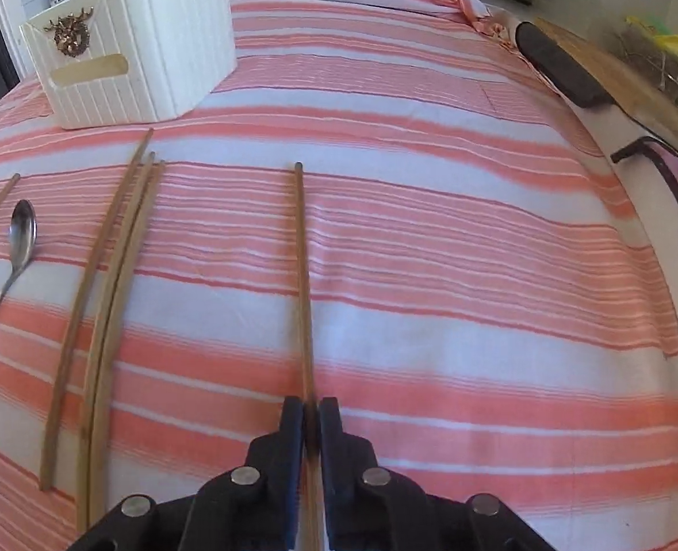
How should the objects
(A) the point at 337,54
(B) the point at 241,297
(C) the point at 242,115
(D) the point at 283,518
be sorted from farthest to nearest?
1. (A) the point at 337,54
2. (C) the point at 242,115
3. (B) the point at 241,297
4. (D) the point at 283,518

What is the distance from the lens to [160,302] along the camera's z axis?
14.2 centimetres

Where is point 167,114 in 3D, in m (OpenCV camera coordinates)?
(-0.126, -0.126, 0.225)

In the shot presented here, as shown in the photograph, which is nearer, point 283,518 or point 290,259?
point 283,518

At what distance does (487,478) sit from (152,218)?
0.201m

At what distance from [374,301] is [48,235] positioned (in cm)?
19.8

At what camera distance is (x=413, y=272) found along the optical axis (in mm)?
160

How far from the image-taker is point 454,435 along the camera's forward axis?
0.119 metres

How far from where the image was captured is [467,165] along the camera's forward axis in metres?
0.209

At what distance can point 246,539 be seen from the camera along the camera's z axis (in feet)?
0.182

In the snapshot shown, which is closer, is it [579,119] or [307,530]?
[307,530]

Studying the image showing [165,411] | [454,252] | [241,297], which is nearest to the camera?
[165,411]

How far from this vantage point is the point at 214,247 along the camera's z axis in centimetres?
16.2

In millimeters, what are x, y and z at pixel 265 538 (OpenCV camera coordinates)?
(-14, 52, 55)

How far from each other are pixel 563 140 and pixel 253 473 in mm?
309

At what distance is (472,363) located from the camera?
0.446 feet

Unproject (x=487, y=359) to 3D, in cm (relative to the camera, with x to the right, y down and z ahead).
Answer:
(6.3, 3.4, 13.7)

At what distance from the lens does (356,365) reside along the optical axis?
0.438 ft

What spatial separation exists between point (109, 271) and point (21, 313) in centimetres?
6.2

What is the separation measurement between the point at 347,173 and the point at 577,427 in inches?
6.93

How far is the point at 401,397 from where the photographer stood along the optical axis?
0.416 ft

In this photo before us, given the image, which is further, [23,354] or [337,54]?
[337,54]

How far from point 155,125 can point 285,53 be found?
0.524 feet
